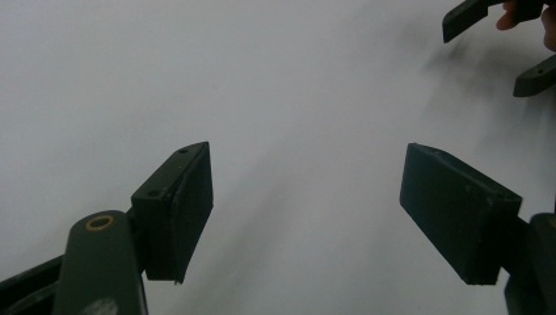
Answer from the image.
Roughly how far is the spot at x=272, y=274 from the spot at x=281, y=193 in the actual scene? 4.7 centimeters
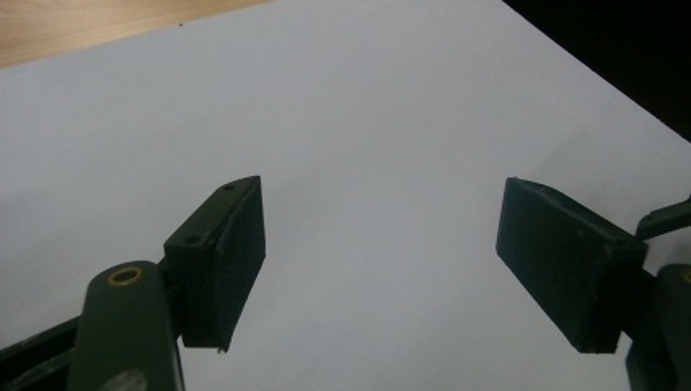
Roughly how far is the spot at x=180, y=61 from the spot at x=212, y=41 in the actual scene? 3.6 centimeters
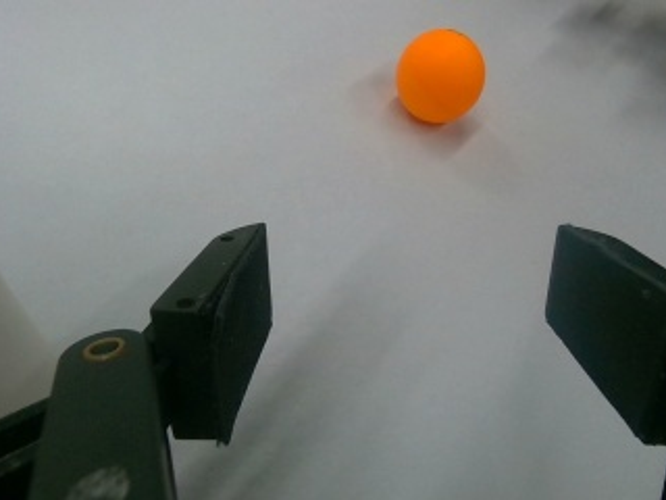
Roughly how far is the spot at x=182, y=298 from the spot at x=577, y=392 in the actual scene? 14.0 centimeters
